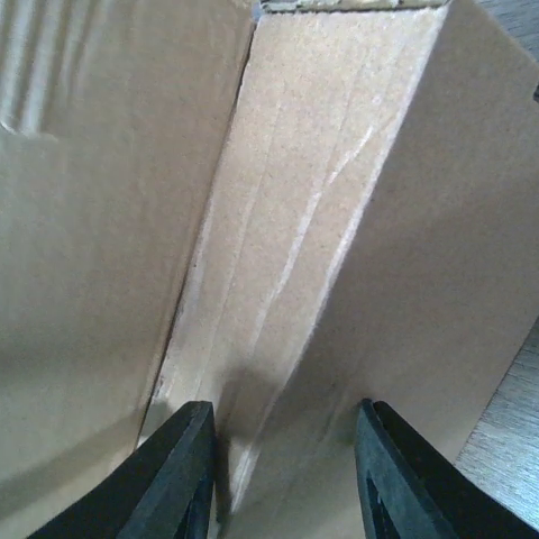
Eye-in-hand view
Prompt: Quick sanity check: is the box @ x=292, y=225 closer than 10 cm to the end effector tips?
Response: Yes.

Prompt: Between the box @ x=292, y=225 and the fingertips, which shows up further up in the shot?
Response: The box @ x=292, y=225.

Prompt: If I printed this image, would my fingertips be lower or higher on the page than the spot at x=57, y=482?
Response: Higher.

